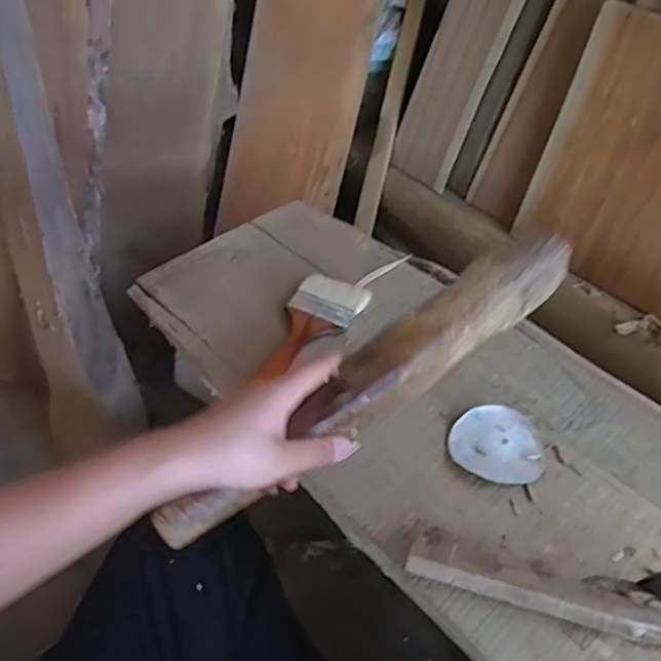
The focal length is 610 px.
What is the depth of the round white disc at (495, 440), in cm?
55.8
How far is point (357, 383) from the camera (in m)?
0.441
